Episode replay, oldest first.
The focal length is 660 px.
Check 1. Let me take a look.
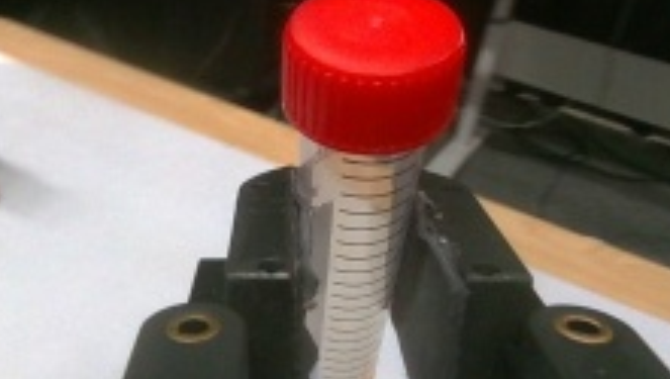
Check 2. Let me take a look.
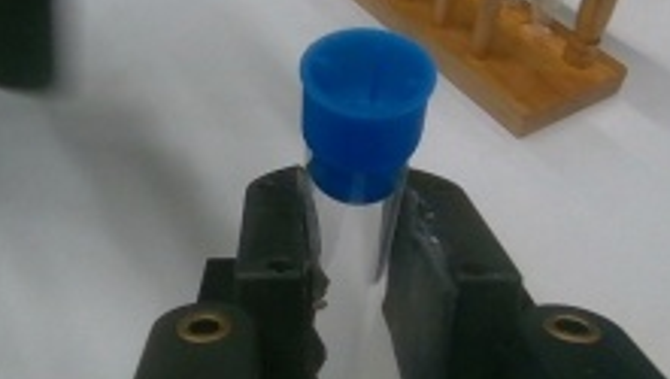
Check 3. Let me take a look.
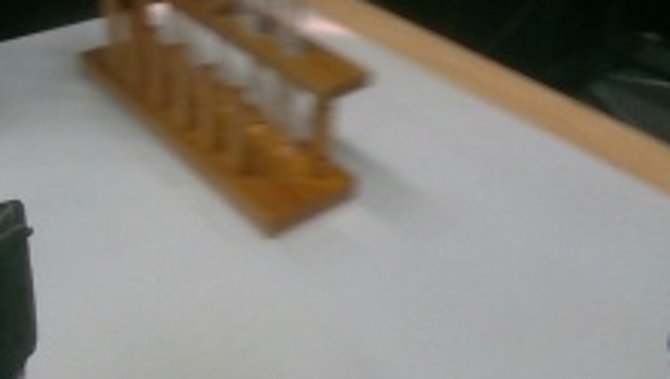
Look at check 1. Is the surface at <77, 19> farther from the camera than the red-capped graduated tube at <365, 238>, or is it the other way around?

surface at <77, 19>

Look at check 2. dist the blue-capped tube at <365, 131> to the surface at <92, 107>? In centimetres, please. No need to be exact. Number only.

27

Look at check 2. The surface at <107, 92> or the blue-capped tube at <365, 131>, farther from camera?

surface at <107, 92>

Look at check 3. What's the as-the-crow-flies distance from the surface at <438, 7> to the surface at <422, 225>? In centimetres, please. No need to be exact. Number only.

133

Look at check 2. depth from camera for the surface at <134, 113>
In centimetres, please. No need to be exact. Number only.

31

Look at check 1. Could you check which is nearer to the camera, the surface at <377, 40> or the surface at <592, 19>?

surface at <377, 40>

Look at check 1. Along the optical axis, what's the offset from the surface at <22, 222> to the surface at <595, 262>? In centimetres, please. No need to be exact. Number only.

10

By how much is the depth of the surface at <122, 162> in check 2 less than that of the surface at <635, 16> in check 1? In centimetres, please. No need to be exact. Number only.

150

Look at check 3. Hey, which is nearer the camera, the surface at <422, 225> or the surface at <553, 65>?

surface at <422, 225>

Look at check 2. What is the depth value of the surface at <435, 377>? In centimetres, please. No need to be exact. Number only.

8

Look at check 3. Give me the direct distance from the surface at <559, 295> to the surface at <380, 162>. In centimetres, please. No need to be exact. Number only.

14

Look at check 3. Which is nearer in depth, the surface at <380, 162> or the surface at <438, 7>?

surface at <380, 162>

